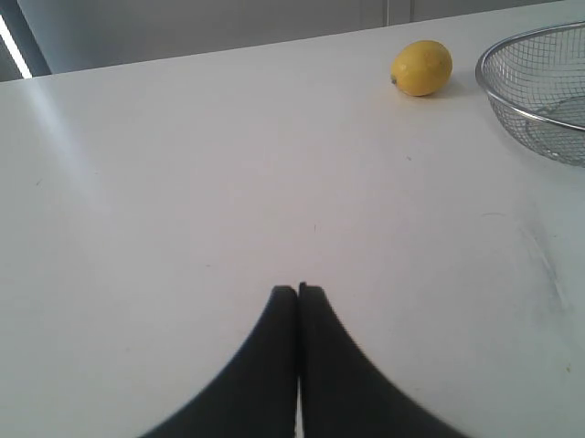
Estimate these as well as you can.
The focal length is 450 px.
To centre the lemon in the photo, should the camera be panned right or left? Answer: right
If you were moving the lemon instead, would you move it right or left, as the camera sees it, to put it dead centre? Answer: left
